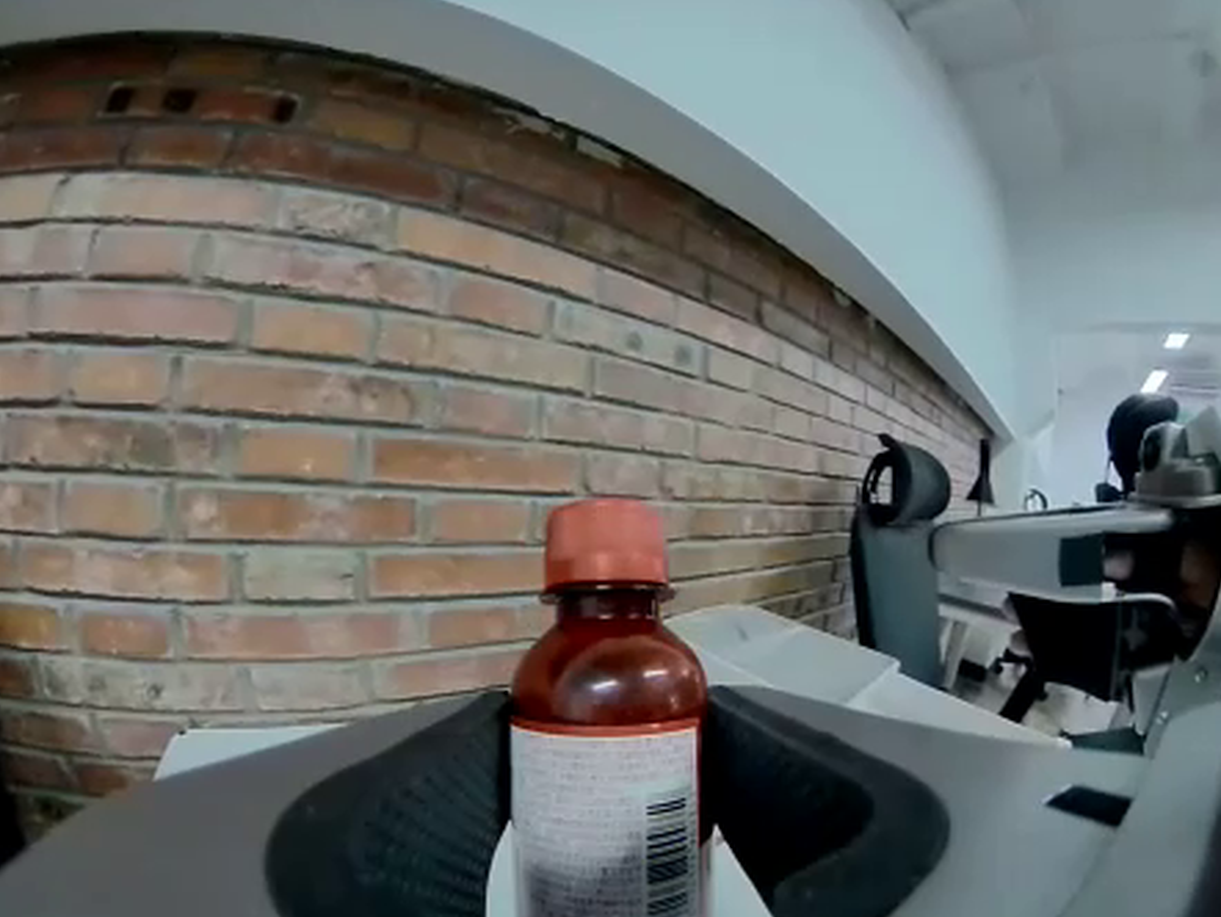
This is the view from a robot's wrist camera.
The true length of the red cap, not its pixel size, is 2.6 cm.
To fit around the red cap, the fingers should spread 1.8 cm.
